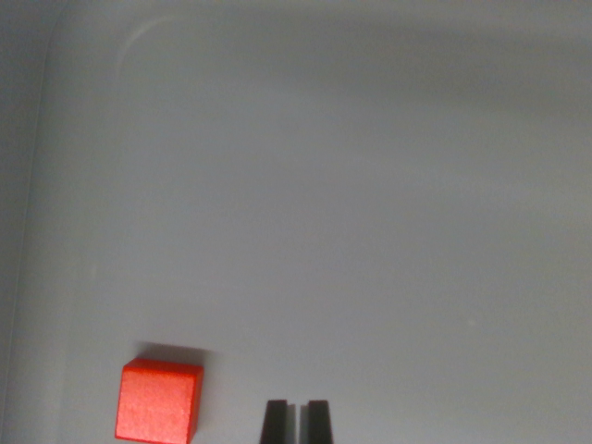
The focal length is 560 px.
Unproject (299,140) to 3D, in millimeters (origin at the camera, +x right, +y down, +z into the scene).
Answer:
(0, -54, 347)

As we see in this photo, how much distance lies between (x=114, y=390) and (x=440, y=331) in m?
0.21

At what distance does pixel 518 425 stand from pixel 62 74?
1.152ft

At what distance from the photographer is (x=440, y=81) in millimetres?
344

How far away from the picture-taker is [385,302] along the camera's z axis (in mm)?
349

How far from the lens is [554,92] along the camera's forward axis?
13.45 inches

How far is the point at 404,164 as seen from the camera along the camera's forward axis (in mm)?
346

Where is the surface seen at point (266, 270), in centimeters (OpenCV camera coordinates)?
(-2.1, 2.6, 35.0)

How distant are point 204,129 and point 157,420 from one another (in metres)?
0.18

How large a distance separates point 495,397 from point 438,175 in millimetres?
140

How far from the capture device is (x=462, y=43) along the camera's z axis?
1.123 ft

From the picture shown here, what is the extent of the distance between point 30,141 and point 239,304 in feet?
0.51

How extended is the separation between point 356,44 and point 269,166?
3.57 inches

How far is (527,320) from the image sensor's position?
13.63 inches

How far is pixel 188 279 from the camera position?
35.2cm

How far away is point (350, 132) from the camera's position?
346 millimetres

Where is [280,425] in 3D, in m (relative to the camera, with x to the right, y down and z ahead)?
(-0.004, 0.045, 0.130)

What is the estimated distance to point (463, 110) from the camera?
344 millimetres
